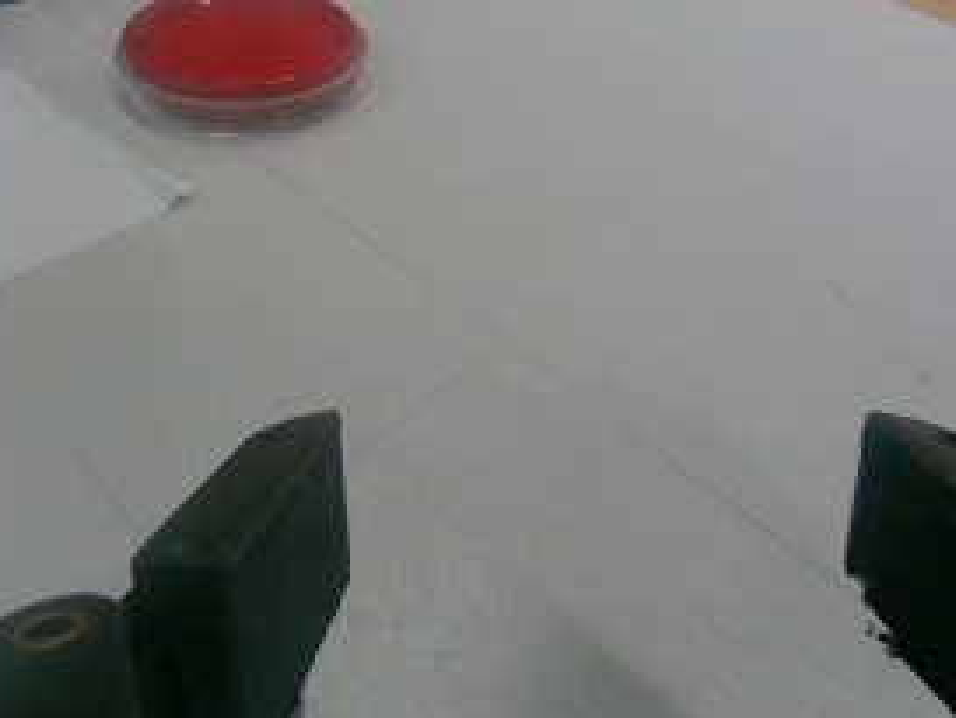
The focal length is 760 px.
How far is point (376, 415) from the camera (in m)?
0.174
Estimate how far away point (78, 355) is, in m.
0.178
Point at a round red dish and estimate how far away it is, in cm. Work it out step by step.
Location: (239, 64)
Endpoints: (120, 64), (358, 64)
Span in pixels = 358 - 120 = 238 px
Actual span ≈ 7.3 cm
Depth = focal length * actual span / span in pixels = 760 * 7.3 / 238 = 23.3 cm
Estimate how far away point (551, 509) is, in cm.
16.2
